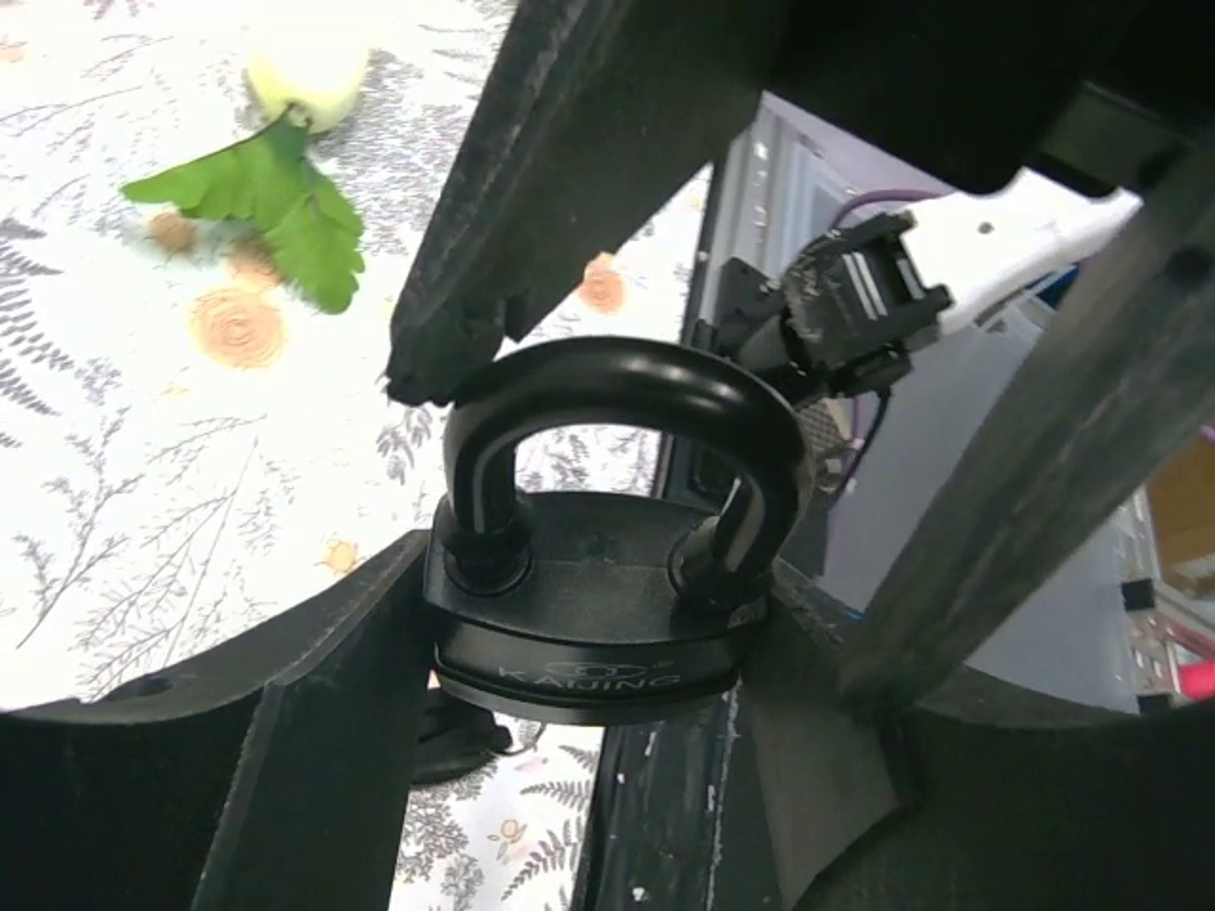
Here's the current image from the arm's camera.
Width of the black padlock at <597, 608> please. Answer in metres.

0.048 metres

